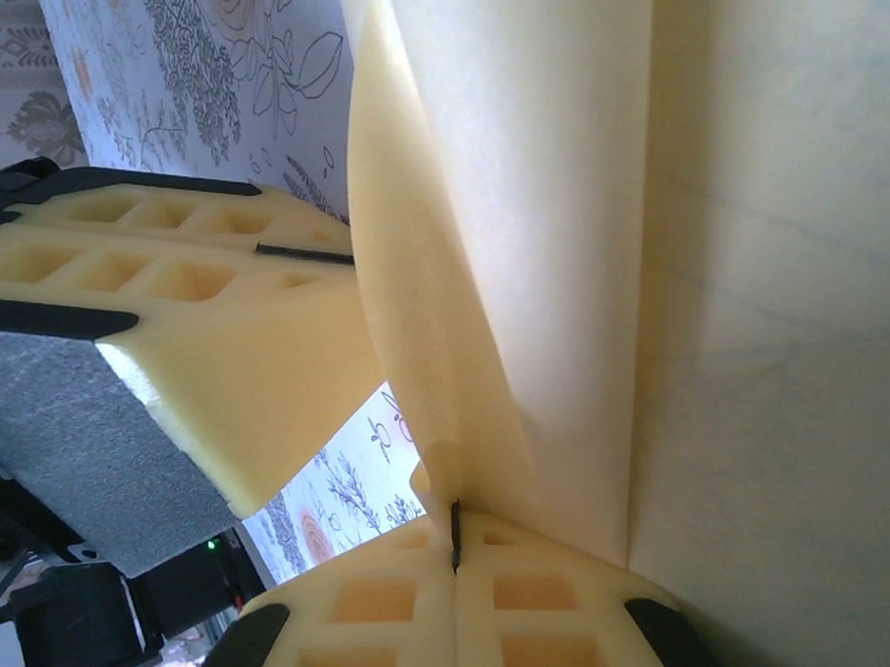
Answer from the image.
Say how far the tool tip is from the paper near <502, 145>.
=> 6.8 cm
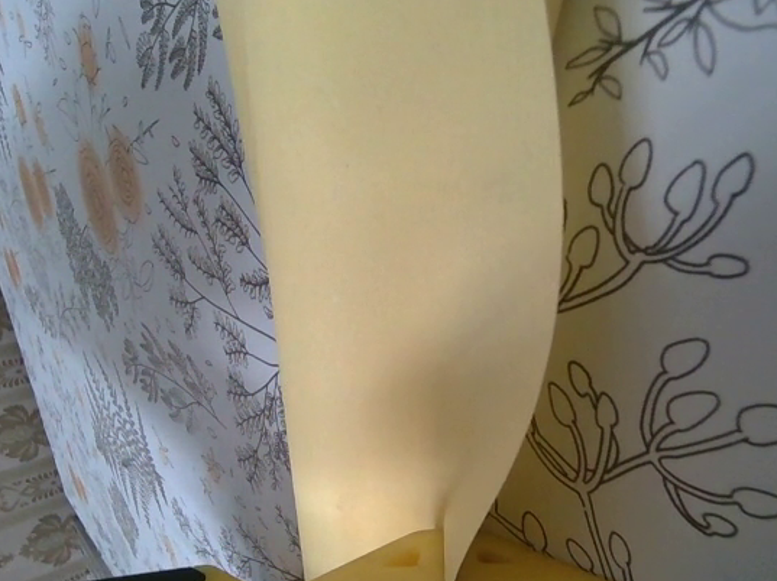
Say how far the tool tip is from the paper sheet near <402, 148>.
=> 6.4 cm
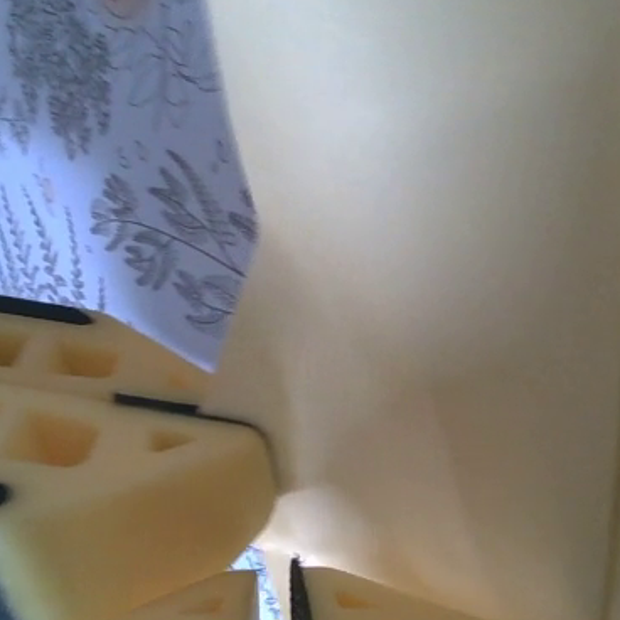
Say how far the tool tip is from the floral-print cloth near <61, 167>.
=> 14.8 cm
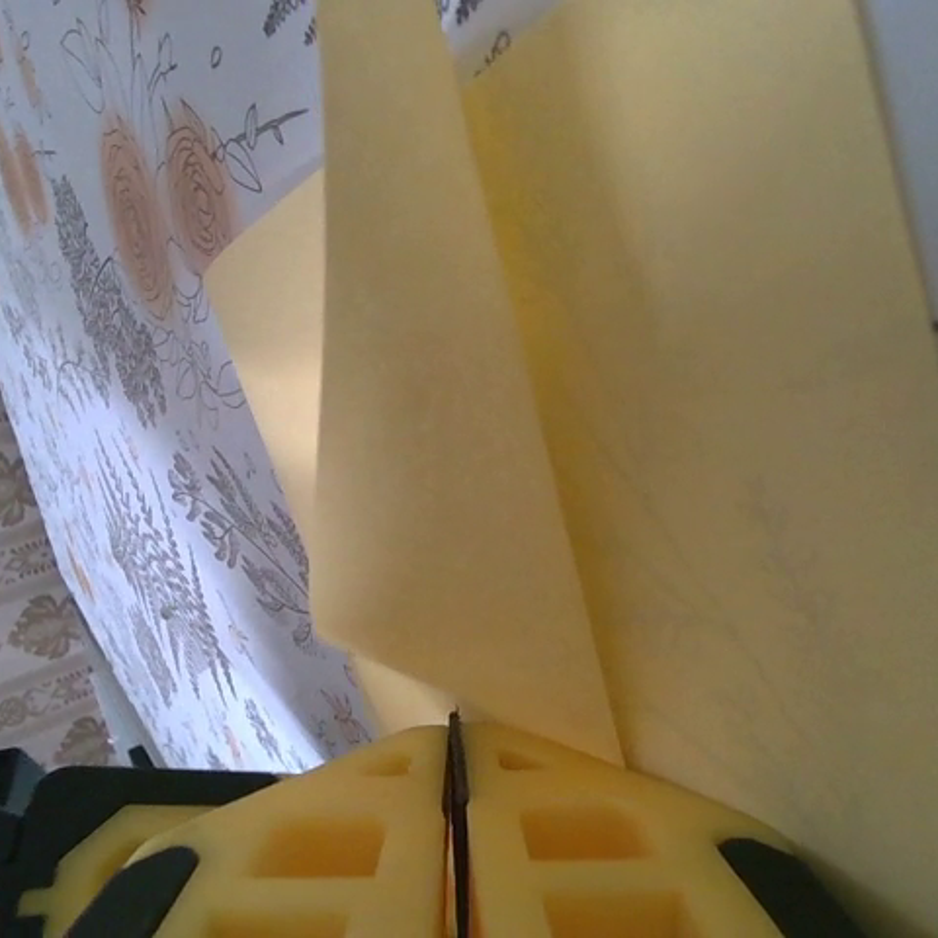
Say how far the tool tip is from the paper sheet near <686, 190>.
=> 7.0 cm
